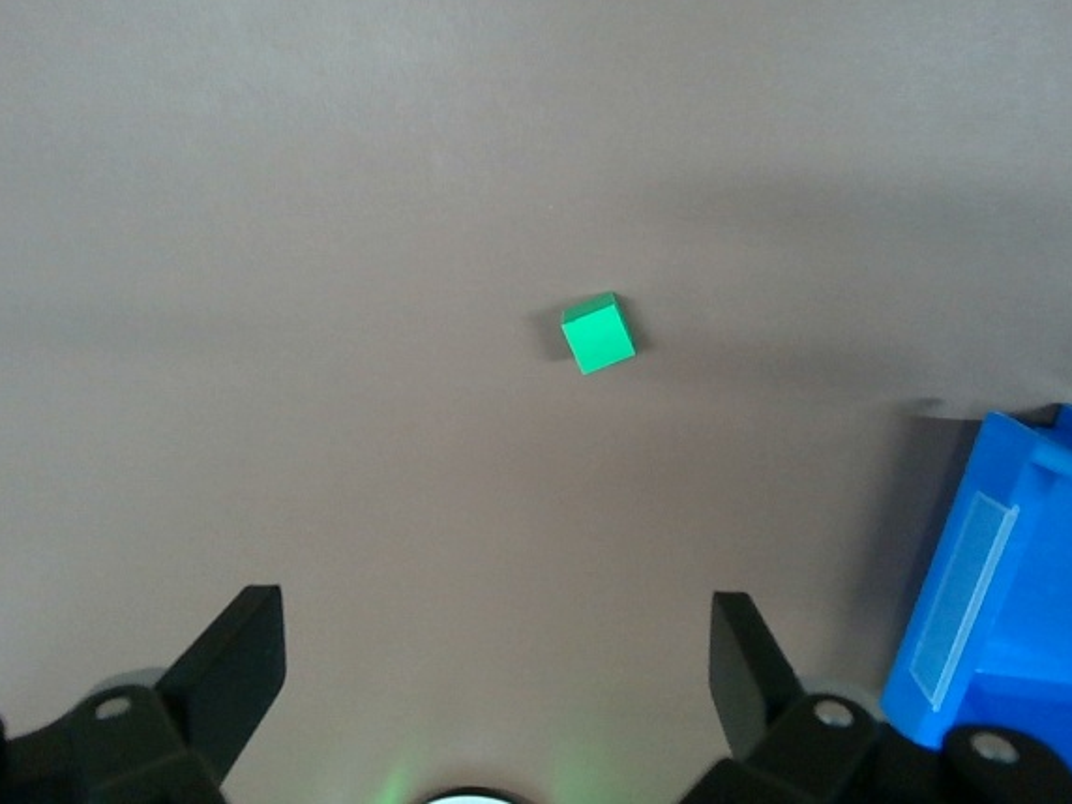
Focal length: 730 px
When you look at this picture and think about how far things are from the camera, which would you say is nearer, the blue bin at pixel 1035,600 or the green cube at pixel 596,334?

The green cube.

